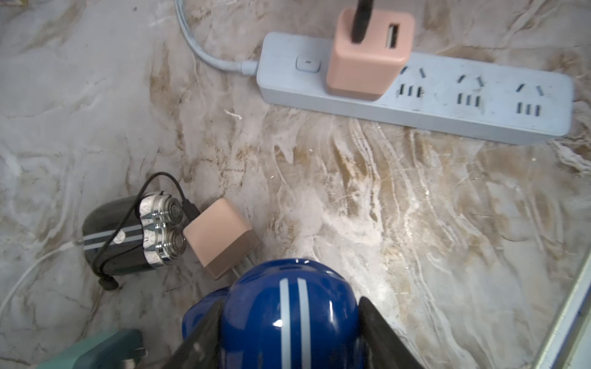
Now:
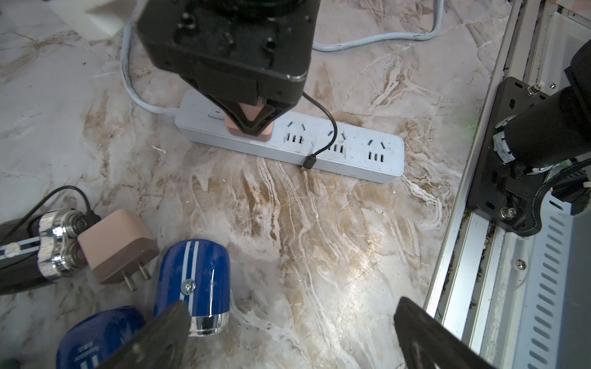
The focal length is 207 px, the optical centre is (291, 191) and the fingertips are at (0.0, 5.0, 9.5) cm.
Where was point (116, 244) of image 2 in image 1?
[225, 239]
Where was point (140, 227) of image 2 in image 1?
[241, 218]
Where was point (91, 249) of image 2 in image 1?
[199, 243]
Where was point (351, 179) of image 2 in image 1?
[477, 143]
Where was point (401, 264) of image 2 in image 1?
[536, 252]
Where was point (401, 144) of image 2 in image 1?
[569, 86]
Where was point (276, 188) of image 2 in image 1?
[375, 158]
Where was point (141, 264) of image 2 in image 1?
[247, 256]
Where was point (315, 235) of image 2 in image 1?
[425, 215]
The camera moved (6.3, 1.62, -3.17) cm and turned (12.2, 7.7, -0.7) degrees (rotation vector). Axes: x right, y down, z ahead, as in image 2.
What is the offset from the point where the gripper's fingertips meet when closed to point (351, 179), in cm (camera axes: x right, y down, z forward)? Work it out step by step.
Same point in image 1: (477, 143)
Lens distortion: small
Corrected for the turn = (477, 143) rotated by (-12.2, -7.7, 0.7) degrees = (429, 192)
Parallax in x = 429 - 351 = 78 px
Pixels from centre = 429 - 291 = 138 px
Depth = (focal length * move right - pixels from centre * move ahead) / parallax = (207 * 6.3 - 138 * (-3.17)) / 78 = (1304.1 - (-437.46)) / 78 = 1741.56 / 78 = 22.3 cm
Right of the camera = (x - centre x) * depth / focal length = (351 - 291) * 22.3 / 207 = 6.5 cm
Down from the camera = (y - centre y) * depth / focal length = (179 - 191) * 22.3 / 207 = -1.3 cm
Offset = (right, down, depth) - fingertips = (6.5, -1.3, 22.3) - (0.0, 5.0, 9.5) = (6.5, -6.3, 12.8) cm
Between the fingers? no
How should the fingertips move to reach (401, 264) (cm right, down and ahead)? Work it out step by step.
Same point in image 1: (536, 252)
Lens distortion: small
Corrected for the turn = (536, 252) rotated by (-12.2, -7.7, 0.7) degrees = (494, 294)
Parallax in x = 494 - 401 = 93 px
Pixels from centre = 494 - 291 = 203 px
Depth = (focal length * move right - pixels from centre * move ahead) / parallax = (207 * 6.3 - 203 * (-3.17)) / 93 = (1304.1 - (-643.51)) / 93 = 1947.61 / 93 = 20.9 cm
Right of the camera ~ 11.1 cm
Down from the camera ~ 6.9 cm
Offset = (right, down, depth) - fingertips = (11.1, 6.9, 20.9) - (0.0, 5.0, 9.5) = (11.1, 1.9, 11.4) cm
Between the fingers? no
